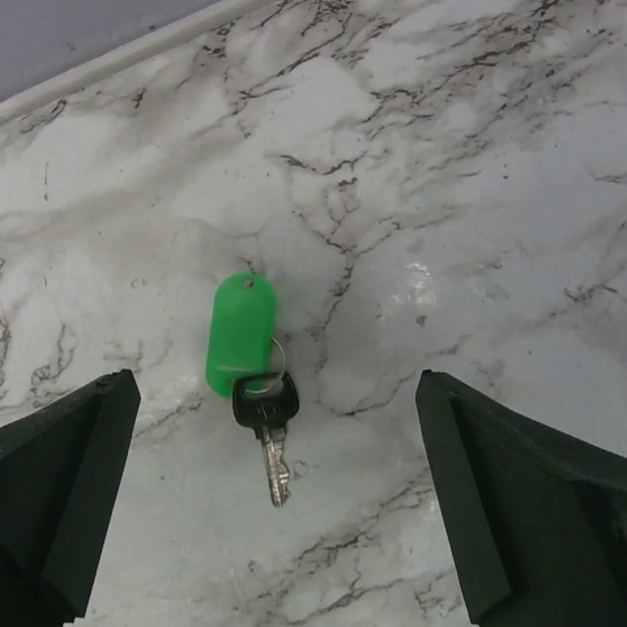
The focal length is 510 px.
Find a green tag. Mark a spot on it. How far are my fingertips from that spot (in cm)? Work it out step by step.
Where the fingertips would meet: pixel (273, 384), depth ≈ 14.9 cm
Green tag: pixel (244, 297), depth ≈ 18.0 cm
Forward = object depth - fingertip depth = 18.0 - 14.9 = 3.1 cm
Right of the fingertips ≈ -1.1 cm
Down from the fingertips ≈ -2.7 cm
Distance = √(forward² + right² + down²) = √(3.1² + (-1.1)² + (-2.7)²) = 4.3 cm
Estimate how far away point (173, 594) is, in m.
0.204
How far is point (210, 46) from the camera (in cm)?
19.0
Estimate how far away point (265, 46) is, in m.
0.188
